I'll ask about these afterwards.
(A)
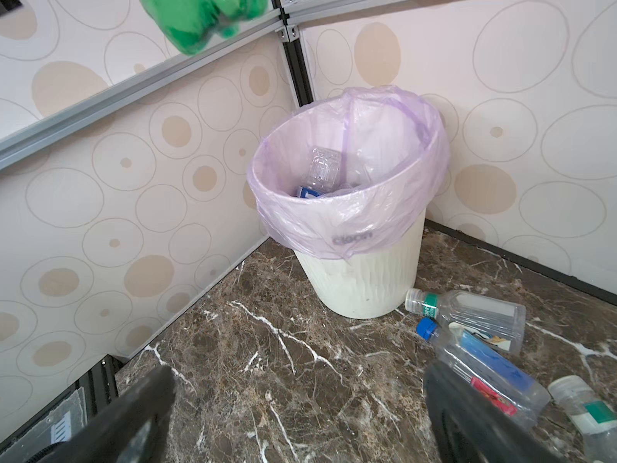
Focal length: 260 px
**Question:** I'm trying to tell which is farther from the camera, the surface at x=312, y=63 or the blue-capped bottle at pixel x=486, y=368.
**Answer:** surface at x=312, y=63

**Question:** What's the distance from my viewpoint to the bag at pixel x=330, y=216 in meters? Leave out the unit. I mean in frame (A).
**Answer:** 0.296

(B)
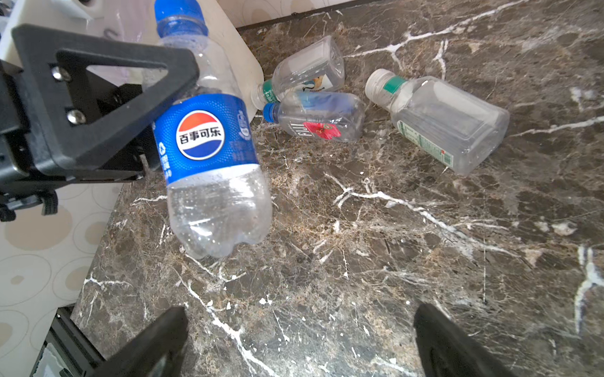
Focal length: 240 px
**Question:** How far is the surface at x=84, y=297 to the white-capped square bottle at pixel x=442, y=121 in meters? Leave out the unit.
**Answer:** 0.773

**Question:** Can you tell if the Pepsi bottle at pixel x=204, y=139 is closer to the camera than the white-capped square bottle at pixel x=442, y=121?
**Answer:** yes

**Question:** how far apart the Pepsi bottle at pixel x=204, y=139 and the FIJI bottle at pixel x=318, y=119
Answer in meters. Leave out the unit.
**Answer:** 0.207

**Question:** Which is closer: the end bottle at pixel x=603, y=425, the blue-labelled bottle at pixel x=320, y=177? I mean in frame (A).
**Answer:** end bottle

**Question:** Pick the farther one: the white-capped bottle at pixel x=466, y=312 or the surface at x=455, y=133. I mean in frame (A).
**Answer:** surface at x=455, y=133

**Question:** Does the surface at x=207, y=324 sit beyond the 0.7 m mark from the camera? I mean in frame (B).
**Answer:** no

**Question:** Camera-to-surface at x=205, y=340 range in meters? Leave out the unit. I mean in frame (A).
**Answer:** 0.555

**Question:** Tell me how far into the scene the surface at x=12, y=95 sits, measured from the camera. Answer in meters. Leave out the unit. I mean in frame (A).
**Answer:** 0.361

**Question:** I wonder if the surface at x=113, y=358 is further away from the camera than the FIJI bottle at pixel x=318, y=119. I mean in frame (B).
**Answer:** no

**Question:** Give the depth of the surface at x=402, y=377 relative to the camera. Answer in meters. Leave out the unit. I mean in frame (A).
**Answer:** 0.420

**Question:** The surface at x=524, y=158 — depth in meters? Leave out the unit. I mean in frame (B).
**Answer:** 0.251

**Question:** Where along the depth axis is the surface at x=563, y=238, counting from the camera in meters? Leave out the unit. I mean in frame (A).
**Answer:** 0.461

